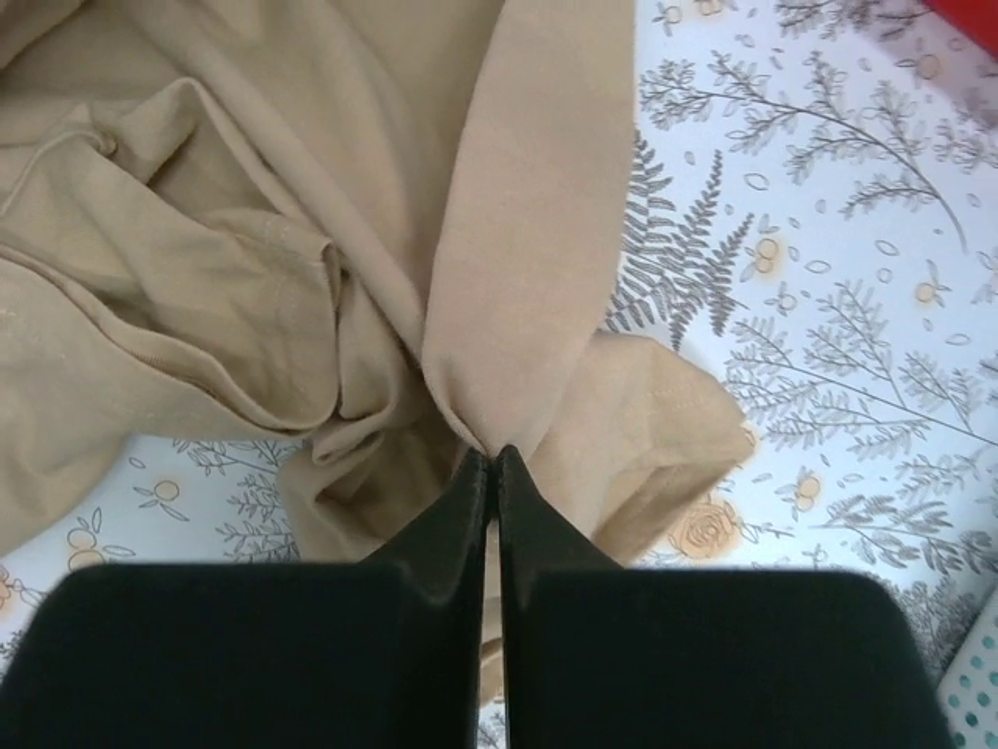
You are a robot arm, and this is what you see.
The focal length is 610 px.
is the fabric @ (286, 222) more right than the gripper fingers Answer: no
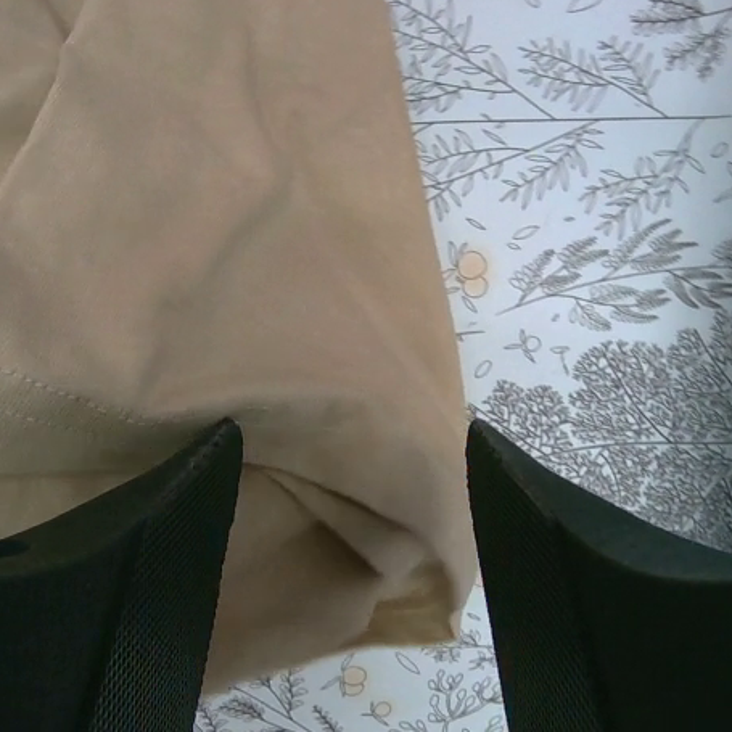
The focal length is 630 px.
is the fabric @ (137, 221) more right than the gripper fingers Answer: no
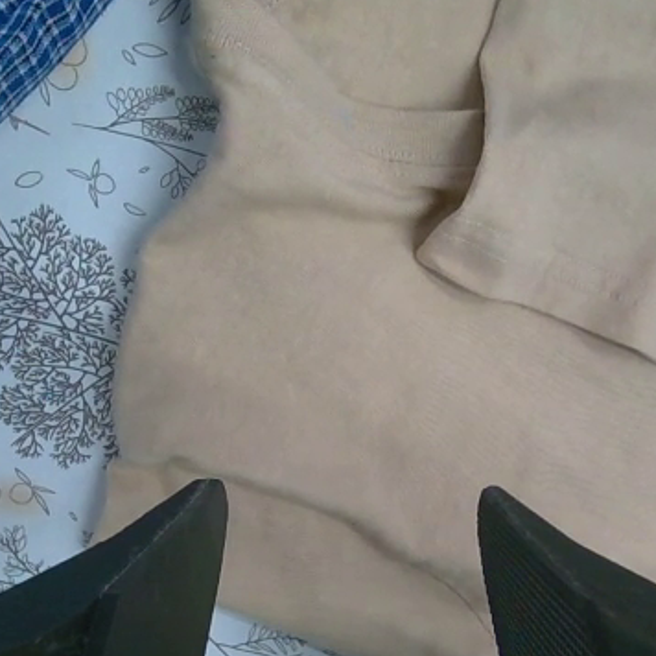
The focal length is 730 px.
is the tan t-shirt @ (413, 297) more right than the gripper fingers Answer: yes
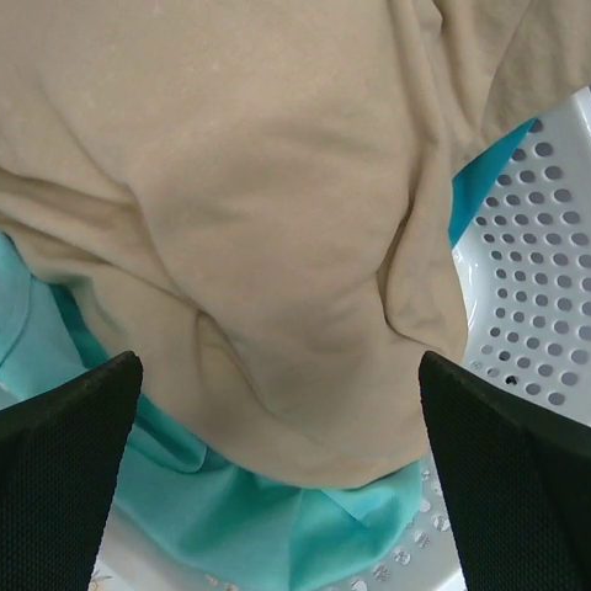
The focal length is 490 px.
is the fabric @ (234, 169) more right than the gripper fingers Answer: no
